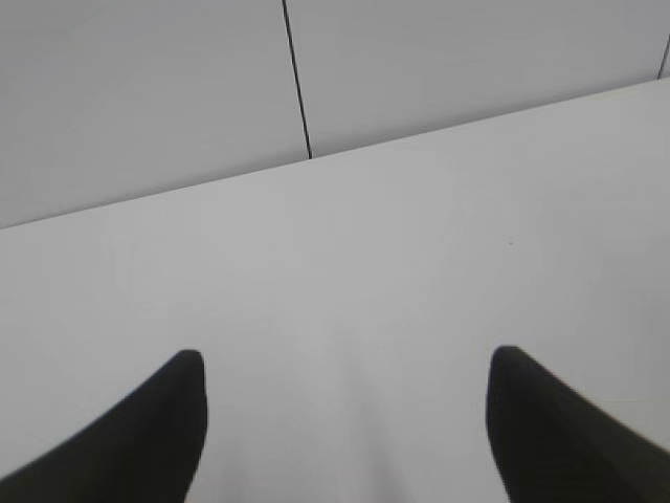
Estimate the depth separation of point (x=160, y=282) relative to point (x=551, y=341). No need to be exact.
Approximately 85 mm
Estimate the depth separation of the panelled wall near (x=158, y=93) relative to point (x=507, y=473). No need to be exact.
Approximately 343 mm
Estimate the depth separation of point (x=248, y=88) relative to point (x=247, y=313). No need to be exact.
Approximately 111 mm
depth of point (x=516, y=173)
No need to be exact.
Approximately 439 mm
Checking: how far is point (x=551, y=341) from the panelled wall near (x=158, y=93)? No need to be exact.
Approximately 367 mm
What distance is there between point (x=66, y=242) and point (x=160, y=282)? No need to be exact.
Approximately 118 mm
distance from camera to point (x=66, y=242)? No need to be exact.
Approximately 450 mm
